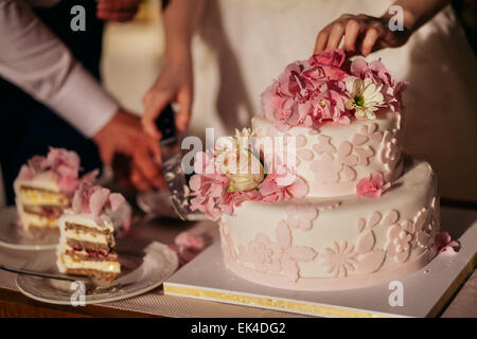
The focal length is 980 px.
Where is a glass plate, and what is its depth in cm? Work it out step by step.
Location: (127, 285)
Opposite edges: (19, 289), (176, 262)
Size in the image = sqrt((176 - 19)^2 + (289 - 262)^2) = 159 px
Real size: about 21.1 cm
Depth = focal length * real size / size in the image = 980 * 21.1 / 159 = 130.1 cm
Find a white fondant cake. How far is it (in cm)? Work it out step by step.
Location: (322, 183)
Opposite edges: (282, 287), (369, 63)
Size in the image = sqrt((369 - 282)^2 + (287 - 63)^2) = 240 px
Real size: about 29.5 cm
Depth = focal length * real size / size in the image = 980 * 29.5 / 240 = 120.5 cm
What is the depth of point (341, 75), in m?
1.21
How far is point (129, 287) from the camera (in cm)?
127.1
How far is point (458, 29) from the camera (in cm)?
164.4
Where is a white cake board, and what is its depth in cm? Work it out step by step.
Location: (349, 301)
Opposite edges: (164, 292), (472, 269)
Size in the image = sqrt((472 - 164)^2 + (292 - 269)^2) = 309 px
Real size: about 38.0 cm
Depth = focal length * real size / size in the image = 980 * 38.0 / 309 = 120.5 cm
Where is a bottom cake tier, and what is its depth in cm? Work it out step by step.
Location: (336, 237)
Opposite edges: (224, 256), (438, 218)
Size in the image = sqrt((438 - 224)^2 + (256 - 218)^2) = 217 px
Real size: about 26.6 cm
Depth = focal length * real size / size in the image = 980 * 26.6 / 217 = 120.1 cm
